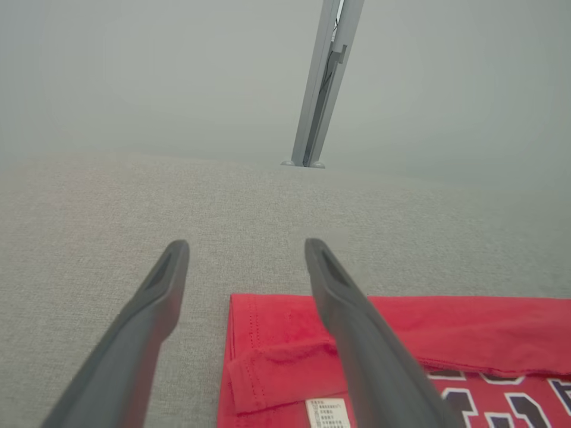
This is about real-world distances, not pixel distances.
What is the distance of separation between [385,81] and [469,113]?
22.5 centimetres

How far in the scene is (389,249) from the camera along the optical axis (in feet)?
1.023

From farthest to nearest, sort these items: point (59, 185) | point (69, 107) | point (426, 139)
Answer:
point (426, 139), point (69, 107), point (59, 185)

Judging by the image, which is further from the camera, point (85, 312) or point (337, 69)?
point (337, 69)

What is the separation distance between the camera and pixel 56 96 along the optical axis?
616 millimetres

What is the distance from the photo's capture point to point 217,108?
26.34 inches

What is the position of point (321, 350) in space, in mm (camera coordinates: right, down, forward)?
(23, 88, 187)

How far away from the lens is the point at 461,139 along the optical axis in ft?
2.515

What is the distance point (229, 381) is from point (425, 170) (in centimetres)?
78.9

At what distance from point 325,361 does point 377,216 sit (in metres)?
0.217

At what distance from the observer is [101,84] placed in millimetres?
612

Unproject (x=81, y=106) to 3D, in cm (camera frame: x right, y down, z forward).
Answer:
(-47.8, -25.6, 63.5)

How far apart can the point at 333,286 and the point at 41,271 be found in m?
0.260

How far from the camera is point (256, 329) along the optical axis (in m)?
0.201

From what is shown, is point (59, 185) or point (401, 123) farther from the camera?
point (401, 123)

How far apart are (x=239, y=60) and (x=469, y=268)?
0.562 meters

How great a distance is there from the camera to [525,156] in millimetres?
803

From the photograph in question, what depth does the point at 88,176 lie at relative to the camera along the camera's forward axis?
35.2cm

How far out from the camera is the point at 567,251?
0.371m

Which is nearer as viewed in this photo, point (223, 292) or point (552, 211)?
point (223, 292)

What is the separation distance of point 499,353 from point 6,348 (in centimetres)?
34.1

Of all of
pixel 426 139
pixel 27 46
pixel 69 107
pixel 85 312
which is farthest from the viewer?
pixel 426 139

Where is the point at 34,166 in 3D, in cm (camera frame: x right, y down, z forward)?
(-34.8, -6.8, 36.6)
